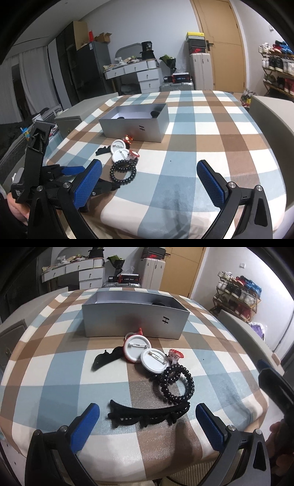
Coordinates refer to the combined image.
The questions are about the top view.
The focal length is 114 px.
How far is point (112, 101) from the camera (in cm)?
66.7
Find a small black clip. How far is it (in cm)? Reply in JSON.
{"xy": [102, 151], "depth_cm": 26.6}
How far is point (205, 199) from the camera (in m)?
0.127
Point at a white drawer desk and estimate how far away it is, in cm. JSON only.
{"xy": [140, 73], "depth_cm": 164.9}
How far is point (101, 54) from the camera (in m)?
1.705
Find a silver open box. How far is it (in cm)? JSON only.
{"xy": [136, 127], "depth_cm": 26.9}
